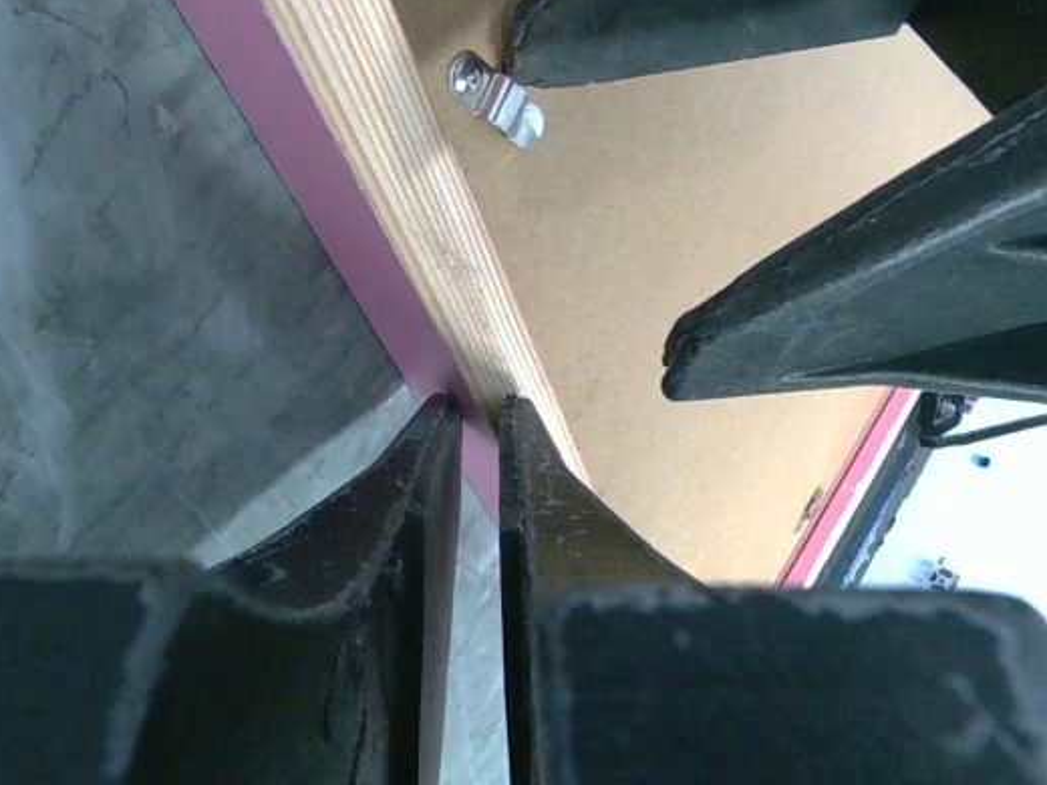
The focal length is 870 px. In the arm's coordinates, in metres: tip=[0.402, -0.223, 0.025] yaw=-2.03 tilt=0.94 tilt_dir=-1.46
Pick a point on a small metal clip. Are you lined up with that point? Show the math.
Small metal clip: pixel (500, 95)
Going straight down, the gripper lands at: (426, 383)
Offset right in the picture ~ 0.011 m
Offset up in the picture ~ 0.051 m
Picture right, in the arm's axes = (cos(yaw), sin(yaw)) = (cos(-2.03), sin(-2.03)) = (-0.443, -0.896)
Picture up, in the arm's axes = (-sin(yaw), cos(yaw)) = (0.896, -0.443)
Move = offset right * picture right + offset up * picture up = 0.011 * (-0.443, -0.896) + 0.051 * (0.896, -0.443) = (0.041, -0.032) m
New position = tip + move = (0.402, -0.223) + (0.041, -0.032) = (0.443, -0.255) m
Distance to move = sqrt(0.041**2 + (-0.032)**2) = 0.052 m
Lined up (within 0.02 m)? 0.052 >= 0.02, so no
